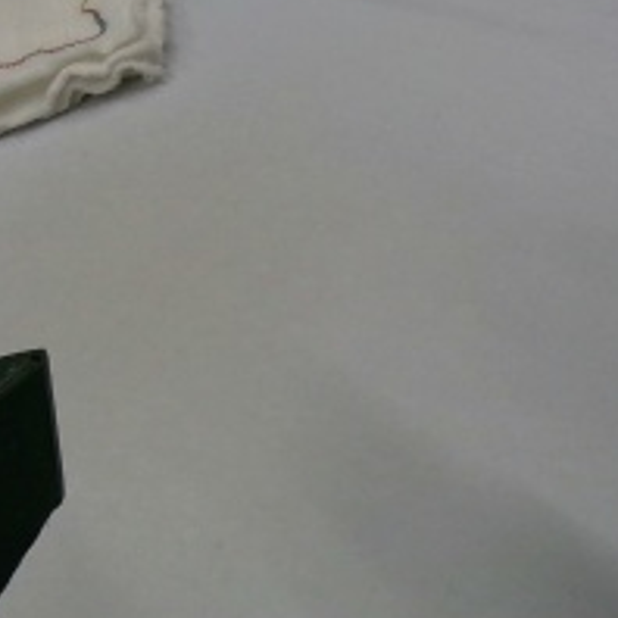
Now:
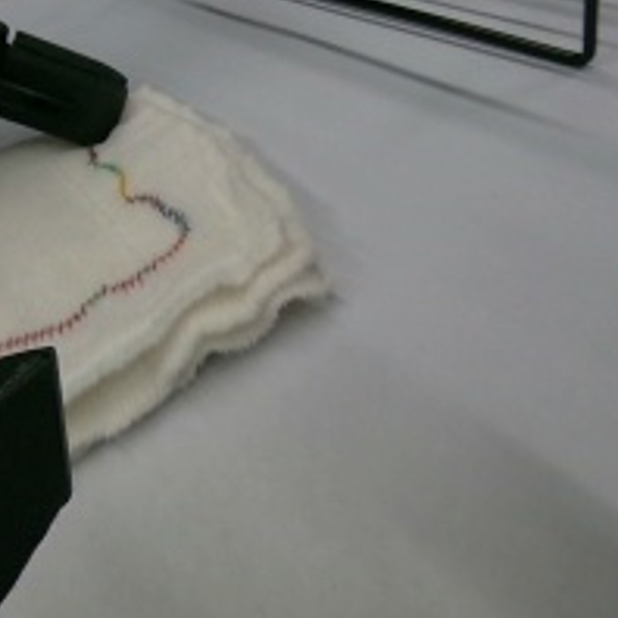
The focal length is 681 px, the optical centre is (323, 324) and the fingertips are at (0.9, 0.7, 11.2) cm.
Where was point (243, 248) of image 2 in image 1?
[109, 38]
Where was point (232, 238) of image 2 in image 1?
[116, 32]
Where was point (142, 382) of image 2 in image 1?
[34, 97]
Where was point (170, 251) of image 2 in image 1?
[87, 39]
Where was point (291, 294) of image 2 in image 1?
[128, 65]
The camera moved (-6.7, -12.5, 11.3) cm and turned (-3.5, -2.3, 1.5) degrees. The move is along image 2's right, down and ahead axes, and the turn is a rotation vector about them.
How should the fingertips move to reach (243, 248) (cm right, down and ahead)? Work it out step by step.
In image 1: (109, 38)
Lens distortion: small
With the camera's turn undone = (109, 38) rotated by (3.5, 2.3, -1.5) degrees = (125, -3)
Disparity in y = -3 - 248 = -251 px
Pixels from centre = -3 - 324 = -327 px
Depth = (focal length * move down - pixels from centre * move ahead) / disparity = (681 * (-12.5) - (-327) * 11.3) / (-251) = (-8512.5 - (-3695.1)) / (-251) = -4817.4 / (-251) = 19.2 cm
Right of the camera = (x - centre x) * depth / focal length = (243 - 323) * 19.2 / 681 = -2.3 cm
Down from the camera = (y - centre y) * depth / focal length = (248 - 324) * 19.2 / 681 = -2.1 cm
From the fingertips = (right, down, depth) - fingertips = (-2.3, -2.1, 19.2) - (0.9, 0.7, 11.2) = (-3.2, -2.8, 8.0) cm
Is that point where the fingertips would close? no
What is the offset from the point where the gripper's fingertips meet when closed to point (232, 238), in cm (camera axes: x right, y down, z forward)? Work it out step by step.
In image 1: (116, 32)
Lens distortion: small
With the camera's turn undone = (116, 32) rotated by (3.5, 2.3, -1.5) degrees = (132, -10)
Disparity in y = -10 - 238 = -248 px
Pixels from centre = -10 - 324 = -334 px
Depth = (focal length * move down - pixels from centre * move ahead) / disparity = (681 * (-12.5) - (-334) * 11.3) / (-248) = (-8512.5 - (-3774.2)) / (-248) = -4738.3 / (-248) = 19.1 cm
Right of the camera = (x - centre x) * depth / focal length = (232 - 323) * 19.1 / 681 = -2.6 cm
Down from the camera = (y - centre y) * depth / focal length = (238 - 324) * 19.1 / 681 = -2.4 cm
From the fingertips = (right, down, depth) - fingertips = (-2.6, -2.4, 19.1) - (0.9, 0.7, 11.2) = (-3.5, -3.1, 7.9) cm
Is that point where the fingertips would close? no
